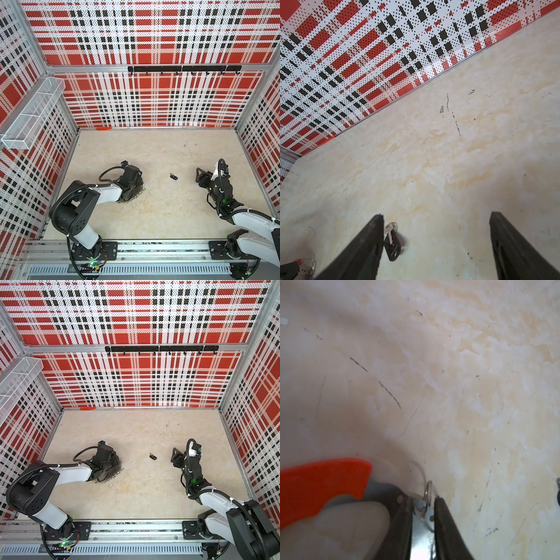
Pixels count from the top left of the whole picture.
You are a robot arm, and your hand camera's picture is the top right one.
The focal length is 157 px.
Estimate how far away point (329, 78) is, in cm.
52.6
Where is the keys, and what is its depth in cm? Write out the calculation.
Position in the image: (391, 242)
Edges: (388, 223), (395, 260)
Apparent size = √((395 − 388)² + (260 − 223)²) = 38 px
Physical size ≈ 5.4 cm
Depth = focal length × physical size ÷ apparent size = 157 × 5.4 ÷ 38 = 22.3 cm
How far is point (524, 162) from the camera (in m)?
0.205
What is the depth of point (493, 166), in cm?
22.4
